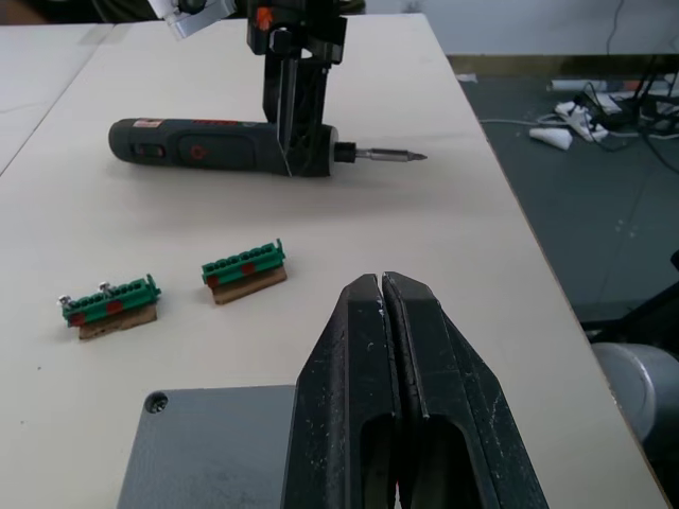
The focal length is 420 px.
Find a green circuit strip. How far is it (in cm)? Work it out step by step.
Position in the image: (262, 259)
Opposite edges: (202, 279), (282, 251)
Apparent span = sqrt((282 - 202)**2 + (279 - 251)**2) = 85 px
Real span ~ 4.6 cm
Depth = focal length * real span / apparent span = 420 * 4.6 / 85 = 22.7 cm
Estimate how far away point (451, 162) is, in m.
0.306
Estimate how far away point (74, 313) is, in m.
0.211
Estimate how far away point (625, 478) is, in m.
0.167
